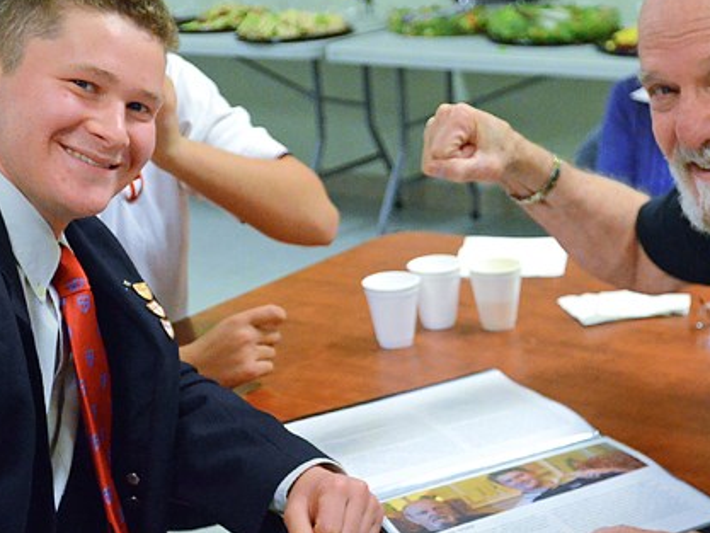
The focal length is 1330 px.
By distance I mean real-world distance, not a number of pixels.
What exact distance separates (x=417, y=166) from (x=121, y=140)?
14.8 feet

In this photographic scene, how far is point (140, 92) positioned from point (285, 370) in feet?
1.77

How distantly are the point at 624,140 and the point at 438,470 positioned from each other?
1328mm

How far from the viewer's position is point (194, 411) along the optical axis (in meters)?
1.65

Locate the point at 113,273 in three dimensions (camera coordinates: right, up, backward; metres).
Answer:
(-0.29, -0.01, -1.60)

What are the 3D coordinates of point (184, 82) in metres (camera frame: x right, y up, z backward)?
(-0.28, 0.31, -2.27)

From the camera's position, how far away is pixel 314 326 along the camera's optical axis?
2.02m

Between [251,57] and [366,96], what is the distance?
2.08 ft

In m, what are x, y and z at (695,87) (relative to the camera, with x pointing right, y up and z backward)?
(0.37, 0.20, -1.43)

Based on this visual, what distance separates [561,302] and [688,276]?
25 cm

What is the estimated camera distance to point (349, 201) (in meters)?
6.02

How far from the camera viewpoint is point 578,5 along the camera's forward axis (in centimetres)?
508

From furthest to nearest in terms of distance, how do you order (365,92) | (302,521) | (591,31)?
(365,92)
(591,31)
(302,521)

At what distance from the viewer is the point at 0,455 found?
1329 millimetres

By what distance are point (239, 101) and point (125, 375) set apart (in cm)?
505

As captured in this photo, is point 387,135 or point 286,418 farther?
point 387,135

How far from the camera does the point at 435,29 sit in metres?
5.16

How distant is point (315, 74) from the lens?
18.9 feet

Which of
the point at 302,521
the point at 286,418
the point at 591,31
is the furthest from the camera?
the point at 591,31

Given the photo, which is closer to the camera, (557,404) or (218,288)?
(557,404)

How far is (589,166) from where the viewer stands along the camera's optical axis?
2.92 meters

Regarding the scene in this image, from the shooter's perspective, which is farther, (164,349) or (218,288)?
(218,288)

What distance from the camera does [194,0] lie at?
639cm
